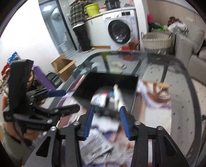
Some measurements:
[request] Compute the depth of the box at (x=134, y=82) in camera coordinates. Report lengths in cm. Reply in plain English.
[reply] In this image, the depth of the box at (x=134, y=82) is roughly 23.3 cm.
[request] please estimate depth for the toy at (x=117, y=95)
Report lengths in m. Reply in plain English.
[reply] Looking through the camera, the toy at (x=117, y=95) is about 0.226 m away.
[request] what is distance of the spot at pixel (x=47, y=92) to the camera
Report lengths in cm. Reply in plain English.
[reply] Relative to the camera, the spot at pixel (x=47, y=92) sits at a depth of 16.0 cm.
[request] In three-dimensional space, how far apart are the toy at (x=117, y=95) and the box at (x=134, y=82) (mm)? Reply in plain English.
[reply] Between the toy at (x=117, y=95) and the box at (x=134, y=82), the distance is 65 mm.
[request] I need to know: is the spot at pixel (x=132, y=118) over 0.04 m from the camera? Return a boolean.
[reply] True
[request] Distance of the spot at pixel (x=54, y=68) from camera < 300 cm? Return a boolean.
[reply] True
